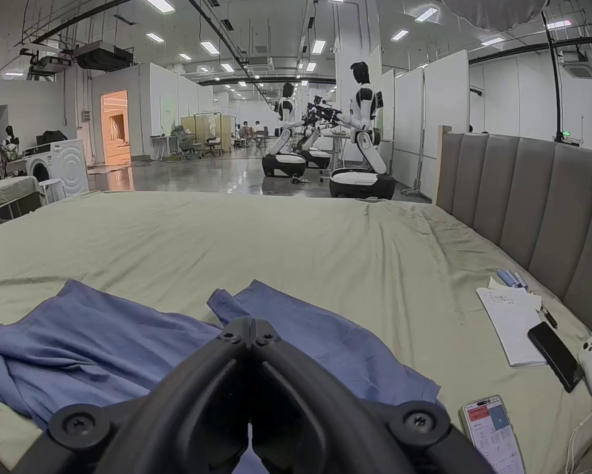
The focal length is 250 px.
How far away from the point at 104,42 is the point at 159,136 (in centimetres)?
333.2

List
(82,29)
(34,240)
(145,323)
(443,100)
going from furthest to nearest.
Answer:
(82,29)
(443,100)
(34,240)
(145,323)

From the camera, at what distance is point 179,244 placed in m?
0.58

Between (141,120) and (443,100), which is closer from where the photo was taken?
(443,100)

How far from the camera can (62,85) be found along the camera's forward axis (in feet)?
13.56

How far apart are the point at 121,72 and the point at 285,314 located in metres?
8.63

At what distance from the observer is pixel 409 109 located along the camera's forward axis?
321.7 centimetres

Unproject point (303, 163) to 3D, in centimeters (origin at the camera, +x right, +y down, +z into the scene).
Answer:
(14.1, -118.4, 389.4)

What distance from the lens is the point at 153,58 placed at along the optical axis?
616.3 cm

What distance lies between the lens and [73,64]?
12.998 feet

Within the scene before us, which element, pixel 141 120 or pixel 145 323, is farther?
pixel 141 120

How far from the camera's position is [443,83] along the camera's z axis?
7.410 feet

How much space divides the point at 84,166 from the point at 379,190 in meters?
3.47

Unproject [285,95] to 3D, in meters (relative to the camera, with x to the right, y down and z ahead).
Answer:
(-0.094, -2.281, 3.600)

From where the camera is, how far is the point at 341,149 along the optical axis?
4464mm

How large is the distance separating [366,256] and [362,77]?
2.44 m

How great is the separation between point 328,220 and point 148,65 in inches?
308.11

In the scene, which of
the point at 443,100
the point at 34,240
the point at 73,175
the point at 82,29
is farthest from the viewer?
the point at 82,29

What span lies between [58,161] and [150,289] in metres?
2.77

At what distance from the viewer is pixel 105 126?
224.84 inches

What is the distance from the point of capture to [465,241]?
2.252 feet

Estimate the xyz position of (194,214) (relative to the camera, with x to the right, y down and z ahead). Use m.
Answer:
(-0.348, -0.075, 0.801)

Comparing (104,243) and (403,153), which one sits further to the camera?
(403,153)
